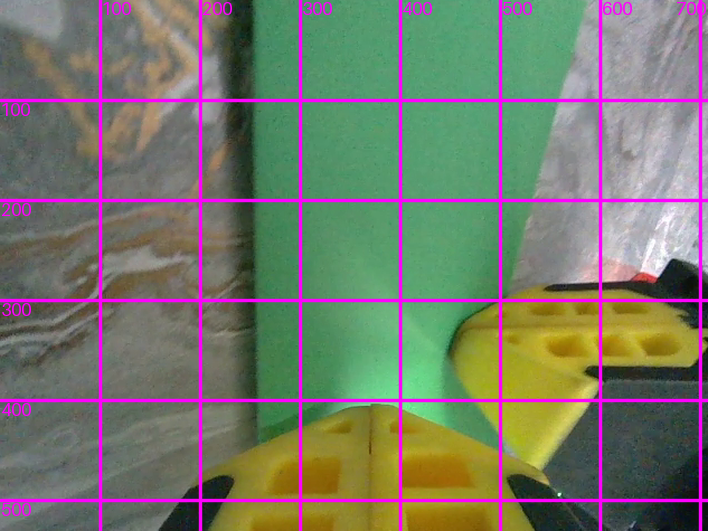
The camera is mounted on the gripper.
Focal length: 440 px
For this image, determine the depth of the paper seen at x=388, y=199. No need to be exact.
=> The paper seen at x=388, y=199 sits about 3 inches away.
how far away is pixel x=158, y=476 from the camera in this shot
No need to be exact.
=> It's 3 inches away.
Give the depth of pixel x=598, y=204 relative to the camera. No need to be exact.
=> Maybe 7 inches.
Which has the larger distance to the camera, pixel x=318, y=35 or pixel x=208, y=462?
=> Pixel x=208, y=462 is the farther one.
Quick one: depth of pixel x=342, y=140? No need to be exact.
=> Maybe 3 inches.
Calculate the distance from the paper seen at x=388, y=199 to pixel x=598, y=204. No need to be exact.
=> Looks like 5 inches.
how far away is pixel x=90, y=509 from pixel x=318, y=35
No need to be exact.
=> Approximately 3 inches.
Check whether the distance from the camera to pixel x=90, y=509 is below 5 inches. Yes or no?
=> yes
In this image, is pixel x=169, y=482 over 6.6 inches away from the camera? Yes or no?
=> no
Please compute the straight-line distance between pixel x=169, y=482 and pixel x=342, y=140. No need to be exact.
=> Around 3 inches.
